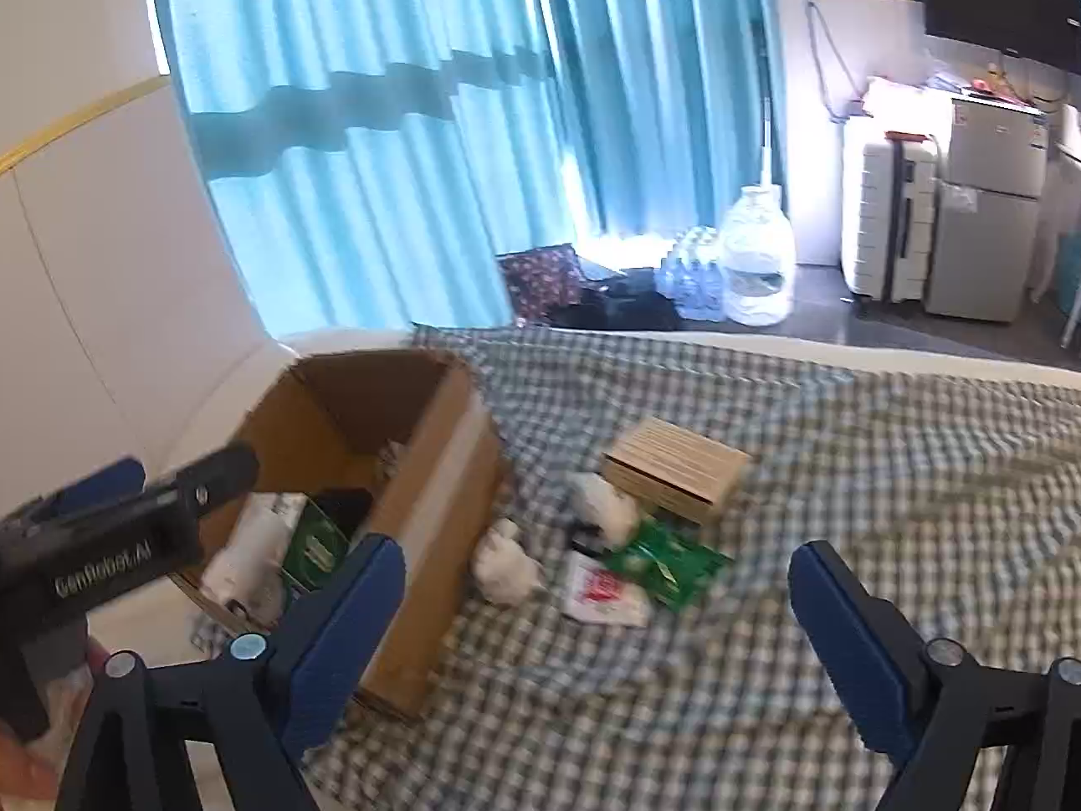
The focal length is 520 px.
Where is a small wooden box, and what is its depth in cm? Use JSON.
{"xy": [673, 467], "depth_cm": 42.5}
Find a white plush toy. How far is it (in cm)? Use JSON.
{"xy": [504, 564], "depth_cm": 38.5}
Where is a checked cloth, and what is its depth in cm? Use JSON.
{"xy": [891, 505], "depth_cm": 37.2}
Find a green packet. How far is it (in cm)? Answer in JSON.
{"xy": [667, 560], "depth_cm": 39.5}
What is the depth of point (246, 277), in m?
0.872
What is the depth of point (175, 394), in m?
0.648
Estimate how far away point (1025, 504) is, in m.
0.351
